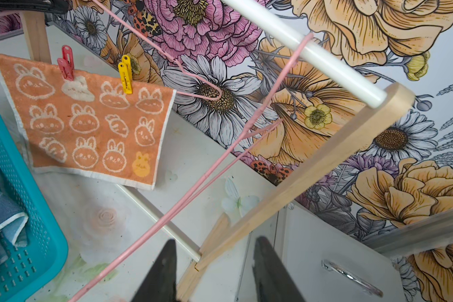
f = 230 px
Query: How much should the claw move across and up or down to aim at the red clothespin at (65, 63)?
Result: Move 218 mm to the left and 8 mm up.
Query: lateral offset of the yellow clothespin at (125, 74) from the end effector's fingertips.
Result: It's 137 mm to the left.
Query: How far is the red clothespin at (65, 63) in front of your fingers, counting only the gripper's forward direction?
Result: About 257 mm, forward only.
Query: Tell me how much farther the gripper must advance to line up with the yellow clothespin at (125, 74).
Result: Approximately 260 mm.
